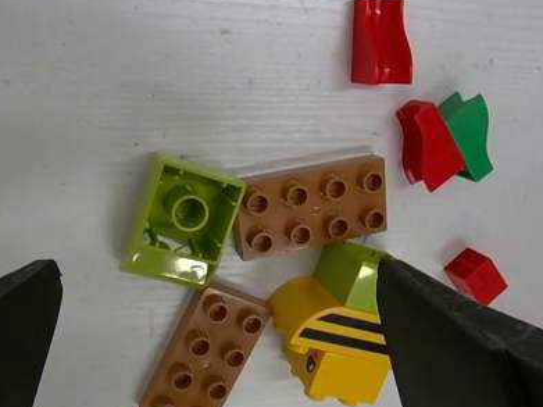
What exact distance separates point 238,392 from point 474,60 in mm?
175

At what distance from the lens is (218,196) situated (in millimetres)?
196

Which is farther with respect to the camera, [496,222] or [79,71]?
[496,222]

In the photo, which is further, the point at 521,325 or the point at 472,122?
the point at 472,122

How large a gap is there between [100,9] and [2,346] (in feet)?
0.395

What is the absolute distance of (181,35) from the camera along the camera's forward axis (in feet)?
0.635

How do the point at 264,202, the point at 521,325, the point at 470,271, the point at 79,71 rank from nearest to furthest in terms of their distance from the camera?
the point at 521,325
the point at 79,71
the point at 264,202
the point at 470,271

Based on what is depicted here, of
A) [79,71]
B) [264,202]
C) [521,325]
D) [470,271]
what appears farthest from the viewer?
[470,271]

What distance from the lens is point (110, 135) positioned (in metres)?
0.194

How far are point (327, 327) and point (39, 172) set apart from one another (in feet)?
0.397

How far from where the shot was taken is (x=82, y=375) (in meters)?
0.215

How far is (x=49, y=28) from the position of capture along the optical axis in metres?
0.179

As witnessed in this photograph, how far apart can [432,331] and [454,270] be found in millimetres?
152

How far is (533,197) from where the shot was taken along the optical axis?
26.3cm

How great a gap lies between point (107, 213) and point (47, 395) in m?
0.080

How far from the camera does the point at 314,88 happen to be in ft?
0.704

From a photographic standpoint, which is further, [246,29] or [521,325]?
[246,29]

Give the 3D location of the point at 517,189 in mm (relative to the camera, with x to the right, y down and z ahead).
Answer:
(114, -6, 259)

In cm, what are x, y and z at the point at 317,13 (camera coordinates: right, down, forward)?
(1.7, -7.2, 20.7)

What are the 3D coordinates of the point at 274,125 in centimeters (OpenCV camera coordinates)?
(0.1, -3.0, 21.3)

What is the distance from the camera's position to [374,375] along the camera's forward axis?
0.222 meters

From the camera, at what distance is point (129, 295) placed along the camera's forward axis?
0.697 feet

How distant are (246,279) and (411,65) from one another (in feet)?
0.348
